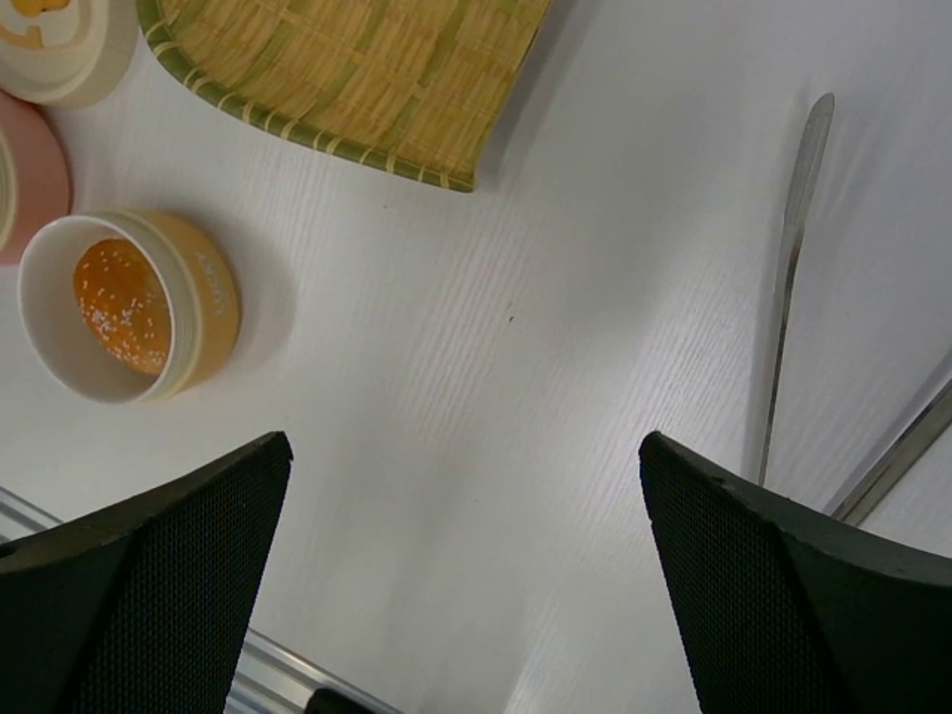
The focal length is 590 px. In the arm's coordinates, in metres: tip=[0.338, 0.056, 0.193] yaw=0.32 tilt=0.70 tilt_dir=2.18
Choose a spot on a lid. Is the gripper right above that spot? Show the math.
Lid: at (64, 48)
Going straight down, the gripper lands at: (541, 333)
Offset right in the picture ≈ -0.280 m
Offset up in the picture ≈ 0.157 m
Picture right, in the arm's axes = (cos(yaw), sin(yaw)) = (cos(0.32), sin(0.32)) = (0.949, 0.315)
Picture up, in the arm's axes = (-sin(yaw), cos(yaw)) = (-0.315, 0.949)
Move = offset right × picture right + offset up × picture up = -0.280 × (0.949, 0.315) + 0.157 × (-0.315, 0.949) = (-0.315, 0.061) m
Goal = tip + move = (0.338, 0.056) + (-0.315, 0.061) = (0.023, 0.117) m
Length of the move = √((-0.315)² + 0.061²) = 0.321 m
Lined up (within 0.02 m)? 0.321 ≥ 0.02, so no
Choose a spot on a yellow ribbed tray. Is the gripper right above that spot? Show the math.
Yellow ribbed tray: at (391, 85)
Going straight down, the gripper lands at: (541, 333)
Offset right in the picture ≈ -0.077 m
Offset up in the picture ≈ 0.127 m
Picture right, in the arm's axes = (cos(yaw), sin(yaw)) = (cos(0.32), sin(0.32)) = (0.949, 0.315)
Picture up, in the arm's axes = (-sin(yaw), cos(yaw)) = (-0.315, 0.949)
Move = offset right × picture right + offset up × picture up = -0.077 × (0.949, 0.315) + 0.127 × (-0.315, 0.949) = (-0.113, 0.096) m
Goal = tip + move = (0.338, 0.056) + (-0.113, 0.096) = (0.225, 0.152) m
Length of the move = √((-0.113)² + 0.096²) = 0.148 m
Lined up (within 0.02 m)? 0.148 ≥ 0.02, so no
